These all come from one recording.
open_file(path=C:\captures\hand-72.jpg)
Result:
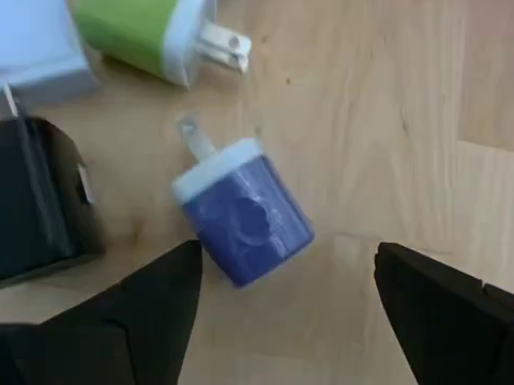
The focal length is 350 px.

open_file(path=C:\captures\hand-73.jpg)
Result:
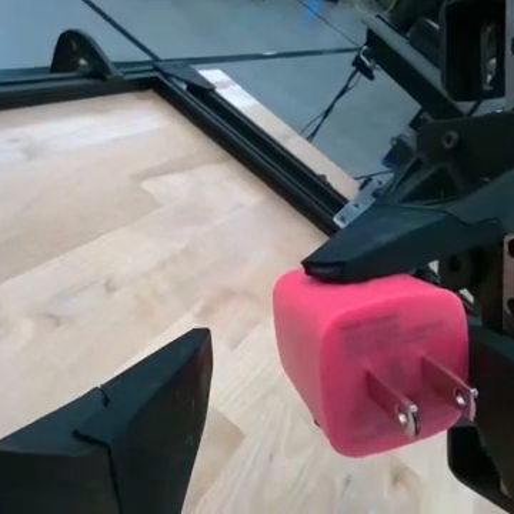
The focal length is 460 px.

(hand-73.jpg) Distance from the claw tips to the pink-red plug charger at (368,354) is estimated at 1.5 centimetres.
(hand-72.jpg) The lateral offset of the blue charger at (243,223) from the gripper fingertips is 1.3 centimetres to the left.
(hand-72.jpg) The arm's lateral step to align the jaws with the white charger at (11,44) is 8.3 centimetres to the left.
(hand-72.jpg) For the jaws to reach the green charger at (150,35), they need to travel 4.0 centimetres to the left, 6.4 centimetres up and 1.5 centimetres forward.
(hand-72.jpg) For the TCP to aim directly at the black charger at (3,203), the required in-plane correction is 7.0 centimetres to the left and 2.5 centimetres up.
